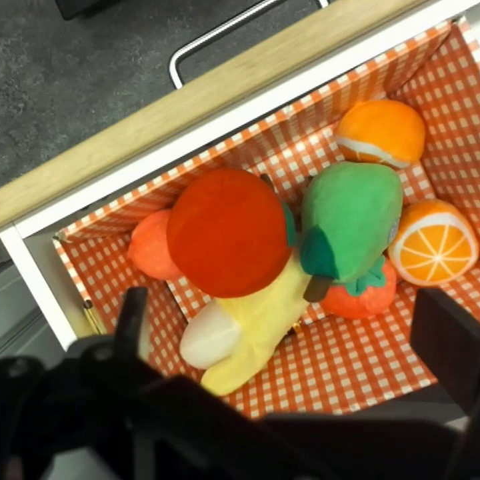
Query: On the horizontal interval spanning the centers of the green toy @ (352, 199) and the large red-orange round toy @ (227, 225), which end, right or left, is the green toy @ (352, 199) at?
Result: right
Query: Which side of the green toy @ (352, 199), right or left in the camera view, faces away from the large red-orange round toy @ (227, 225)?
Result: right
